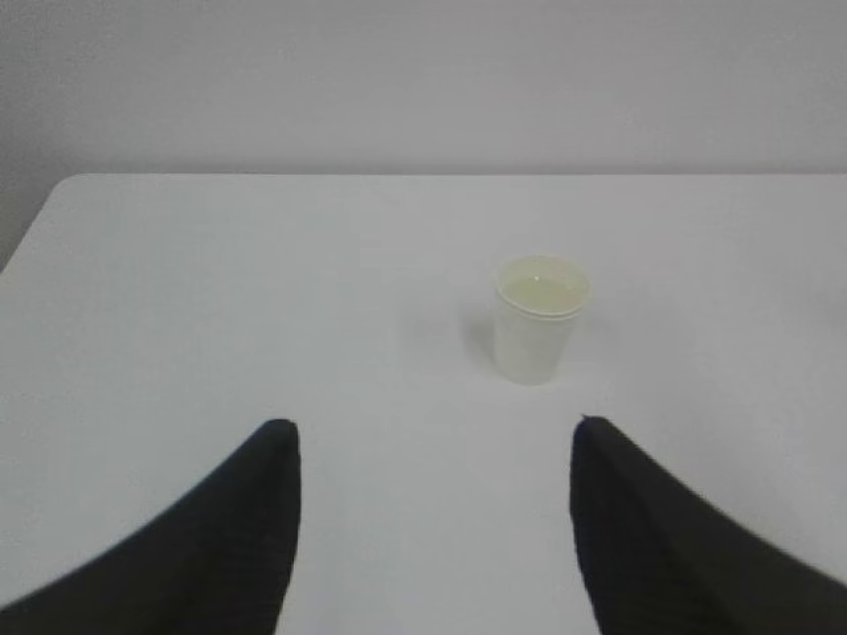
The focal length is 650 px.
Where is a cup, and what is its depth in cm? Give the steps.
Pixel: (543, 290)
Edge pixels: (504, 376), (555, 256)
Apparent size = √((555 − 504)² + (376 − 256)²) = 130 px
Real size ≈ 10.2 cm
Depth = focal length × real size ÷ apparent size = 650 × 10.2 ÷ 130 = 51.0 cm
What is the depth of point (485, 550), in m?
0.402
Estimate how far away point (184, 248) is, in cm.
62.0
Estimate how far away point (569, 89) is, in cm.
70.1
